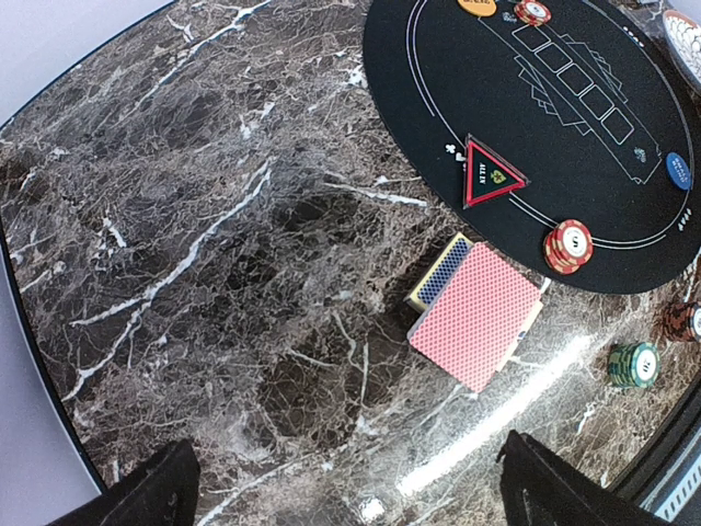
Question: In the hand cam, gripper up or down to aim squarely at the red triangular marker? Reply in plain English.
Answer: Judging by the wrist camera, the tool tip reaches alignment with the red triangular marker by moving up.

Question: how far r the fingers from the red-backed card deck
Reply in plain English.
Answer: The red-backed card deck is located 17.5 centimeters from the end effector's fingertips.

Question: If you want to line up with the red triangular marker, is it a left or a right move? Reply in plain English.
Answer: The red triangular marker is positioned to the gripper's right.

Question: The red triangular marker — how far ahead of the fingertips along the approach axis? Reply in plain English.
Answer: The approach depth from the fingertips to the red triangular marker is about 24.2 centimeters.

